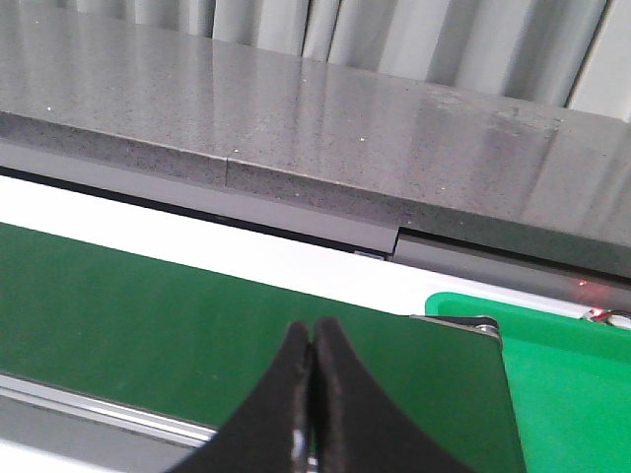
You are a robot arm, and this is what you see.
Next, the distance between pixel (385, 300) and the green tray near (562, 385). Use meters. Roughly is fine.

My estimate is 0.18 meters.

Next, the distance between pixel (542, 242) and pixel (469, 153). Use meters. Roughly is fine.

My estimate is 0.19 meters.

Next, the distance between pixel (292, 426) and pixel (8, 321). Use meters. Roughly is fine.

My estimate is 0.35 meters.

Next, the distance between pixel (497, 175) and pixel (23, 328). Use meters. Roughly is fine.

My estimate is 0.54 meters.

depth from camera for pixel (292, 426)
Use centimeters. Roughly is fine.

It's roughly 7 centimeters from the lens.

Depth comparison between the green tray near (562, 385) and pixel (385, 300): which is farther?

That would be pixel (385, 300).

